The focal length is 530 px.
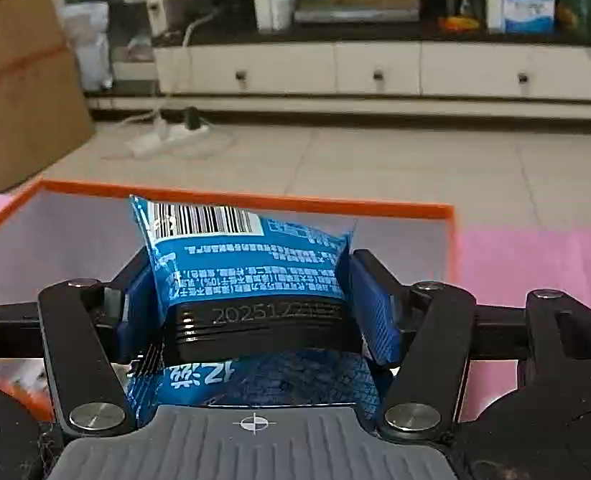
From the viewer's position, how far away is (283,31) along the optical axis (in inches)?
57.02

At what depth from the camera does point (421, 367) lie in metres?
0.073

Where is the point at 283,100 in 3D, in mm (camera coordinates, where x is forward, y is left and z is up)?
(1513, 34, 403)

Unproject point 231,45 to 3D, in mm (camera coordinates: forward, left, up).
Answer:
(1458, 182, 554)

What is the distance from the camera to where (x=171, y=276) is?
0.378 feet

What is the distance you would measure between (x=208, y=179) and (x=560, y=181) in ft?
2.921

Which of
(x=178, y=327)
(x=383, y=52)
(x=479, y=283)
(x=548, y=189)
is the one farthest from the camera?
(x=383, y=52)

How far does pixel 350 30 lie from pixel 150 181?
2.256 feet

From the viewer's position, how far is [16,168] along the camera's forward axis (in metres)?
1.429

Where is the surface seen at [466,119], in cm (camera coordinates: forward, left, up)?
(149.8, -50.7, 33.9)

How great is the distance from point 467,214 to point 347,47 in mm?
576

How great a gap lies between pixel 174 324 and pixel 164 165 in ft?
4.577

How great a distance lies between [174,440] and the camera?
58 mm

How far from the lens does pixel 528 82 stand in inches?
51.34

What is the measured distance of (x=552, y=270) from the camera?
0.379 m

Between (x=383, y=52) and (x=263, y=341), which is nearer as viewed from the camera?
(x=263, y=341)

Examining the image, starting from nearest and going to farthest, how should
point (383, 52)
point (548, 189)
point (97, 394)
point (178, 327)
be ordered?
1. point (97, 394)
2. point (178, 327)
3. point (548, 189)
4. point (383, 52)

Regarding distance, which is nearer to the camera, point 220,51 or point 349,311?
point 349,311

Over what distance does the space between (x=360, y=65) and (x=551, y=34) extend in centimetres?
53.8

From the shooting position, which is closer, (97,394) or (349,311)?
(97,394)

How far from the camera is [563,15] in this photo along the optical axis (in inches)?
47.72

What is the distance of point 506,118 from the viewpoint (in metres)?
1.466

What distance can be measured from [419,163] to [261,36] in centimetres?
57.8
